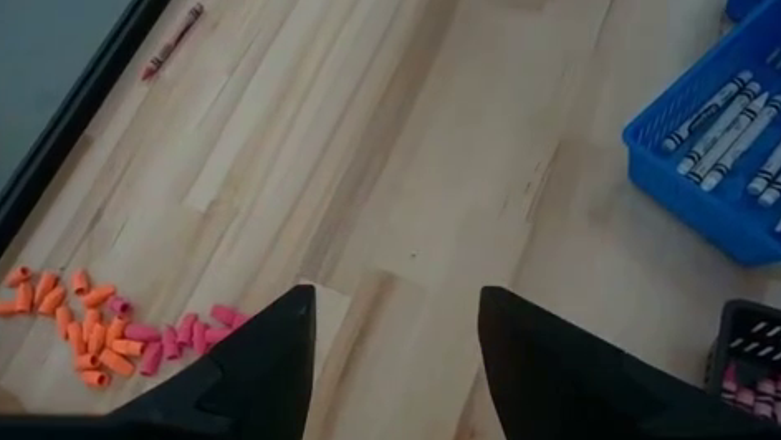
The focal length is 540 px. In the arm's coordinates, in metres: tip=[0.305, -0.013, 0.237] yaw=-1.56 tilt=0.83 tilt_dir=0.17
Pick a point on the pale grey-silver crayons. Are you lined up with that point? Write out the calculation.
Pale grey-silver crayons: pixel (757, 131)
Spot straight below the gripper: (440, 430)
Error right in the picture: about 0.216 m
Error up in the picture: about 0.173 m
Picture right, in the arm's axes = (cos(yaw), sin(yaw)) = (cos(-1.56), sin(-1.56)) = (0.011, -1.000)
Picture up, in the arm's axes = (-sin(yaw), cos(yaw)) = (1.000, 0.011)
Move = error right * picture right + error up * picture up = 0.216 * (0.011, -1.000) + 0.173 * (1.000, 0.011) = (0.175, -0.214) m
Goal = tip + move = (0.305, -0.013) + (0.175, -0.214) = (0.480, -0.227) m
Distance to move = sqrt(0.175^2 + (-0.214)^2) = 0.276 m
Lined up (within 0.02 m)? 0.276 >= 0.02, so no
